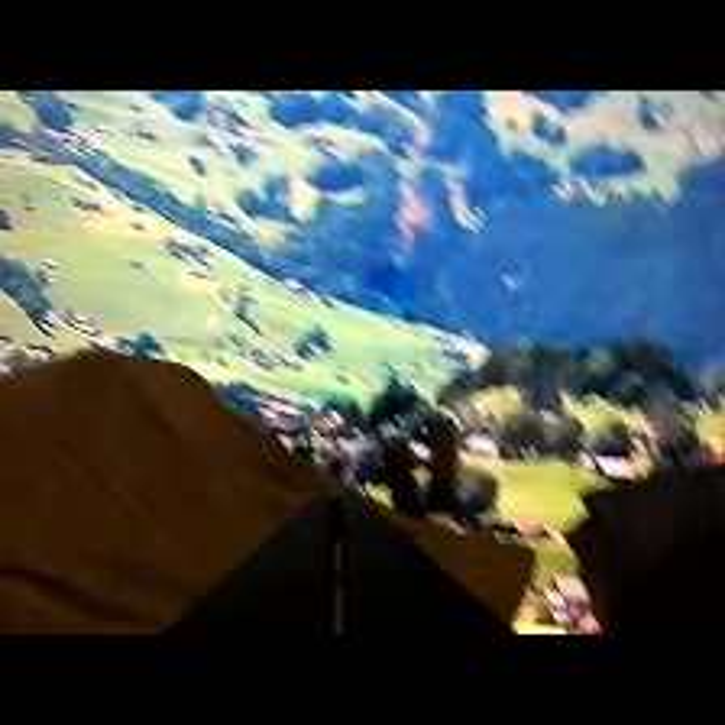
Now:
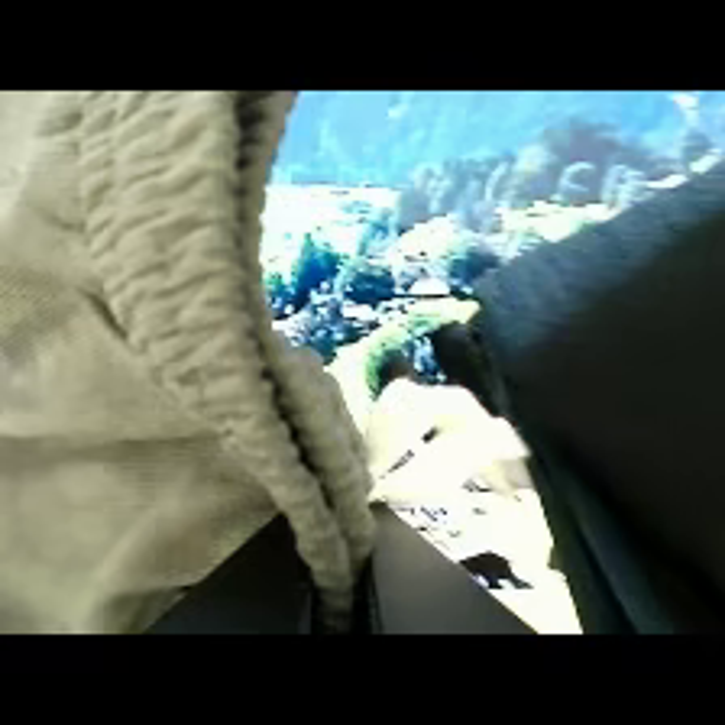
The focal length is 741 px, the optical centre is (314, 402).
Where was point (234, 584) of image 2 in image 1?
on the gripper
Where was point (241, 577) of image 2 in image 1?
on the gripper
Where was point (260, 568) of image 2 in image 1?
on the gripper
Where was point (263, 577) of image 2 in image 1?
on the gripper
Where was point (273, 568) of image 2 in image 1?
on the gripper
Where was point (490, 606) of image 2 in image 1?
on the gripper
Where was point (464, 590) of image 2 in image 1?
on the gripper
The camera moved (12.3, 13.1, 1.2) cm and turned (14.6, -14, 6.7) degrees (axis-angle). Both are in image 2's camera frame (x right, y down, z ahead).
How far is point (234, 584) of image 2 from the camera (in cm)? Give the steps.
In image 1: it moves with the camera, so can't triangulate
Depth by eye ≈ 11.6 cm
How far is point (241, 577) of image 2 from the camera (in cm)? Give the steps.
In image 1: it moves with the camera, so can't triangulate
Depth by eye ≈ 11.8 cm
